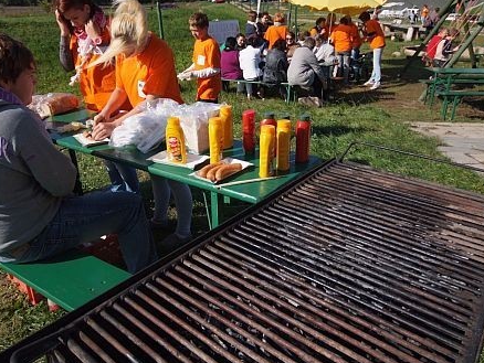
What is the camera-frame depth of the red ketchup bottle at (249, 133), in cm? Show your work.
Edges: (249, 109), (249, 156)
Real span across the view ≈ 32.0 cm
Span in the image = 156 - 109 = 47 px
Focal length ≈ 400 px
Depth = focal length * real span / span in the image = 400 * 32.0 / 47 = 272.3 cm
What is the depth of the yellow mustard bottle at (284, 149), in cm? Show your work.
Edges: (284, 118), (284, 174)
Real span across the view ≈ 33.7 cm
Span in the image = 174 - 118 = 56 px
Depth = focal length * real span / span in the image = 400 * 33.7 / 56 = 240.7 cm
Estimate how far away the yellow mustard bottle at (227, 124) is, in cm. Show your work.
Edges: (225, 104), (229, 149)
Real span across the view ≈ 31.4 cm
Span in the image = sqrt((229 - 225)^2 + (149 - 104)^2) = 45 px
Depth = focal length * real span / span in the image = 400 * 31.4 / 45 = 279.1 cm
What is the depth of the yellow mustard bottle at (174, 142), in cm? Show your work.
Edges: (170, 116), (179, 164)
Real span across the view ≈ 31.4 cm
Span in the image = sqrt((179 - 170)^2 + (164 - 116)^2) = 49 px
Depth = focal length * real span / span in the image = 400 * 31.4 / 49 = 256.3 cm
